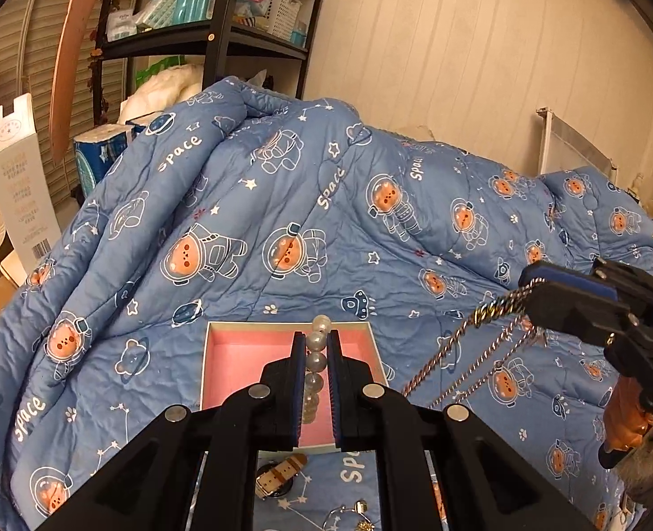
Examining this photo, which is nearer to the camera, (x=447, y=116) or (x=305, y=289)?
(x=305, y=289)

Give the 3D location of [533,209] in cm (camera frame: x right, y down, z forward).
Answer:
(52.8, -14.3, 53.7)

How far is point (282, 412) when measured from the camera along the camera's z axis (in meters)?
0.073

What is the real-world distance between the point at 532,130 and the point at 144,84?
5.285 feet

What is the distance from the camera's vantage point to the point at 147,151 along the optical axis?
0.329 m

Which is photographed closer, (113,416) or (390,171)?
(113,416)

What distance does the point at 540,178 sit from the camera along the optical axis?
0.668m

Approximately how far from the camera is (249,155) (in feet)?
1.189

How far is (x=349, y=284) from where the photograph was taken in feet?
1.460

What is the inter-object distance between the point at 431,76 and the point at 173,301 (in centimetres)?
132.0

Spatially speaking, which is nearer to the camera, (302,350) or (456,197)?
(302,350)

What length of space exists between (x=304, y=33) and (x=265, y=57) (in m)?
0.239

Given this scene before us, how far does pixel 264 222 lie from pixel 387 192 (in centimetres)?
21.4

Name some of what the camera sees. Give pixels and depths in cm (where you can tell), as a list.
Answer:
- open box (247, 360): 31.7 cm
- watch (276, 479): 17.9 cm
- silver chain necklace (487, 352)
- pearl bracelet (317, 360)
- blue astronaut-print quilt (238, 218): 32.6 cm

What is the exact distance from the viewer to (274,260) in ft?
1.257

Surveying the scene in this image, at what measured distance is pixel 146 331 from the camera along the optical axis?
0.983 ft

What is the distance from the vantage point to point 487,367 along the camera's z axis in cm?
36.7

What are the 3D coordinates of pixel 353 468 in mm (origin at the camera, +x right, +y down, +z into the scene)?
(31, 220, 236)
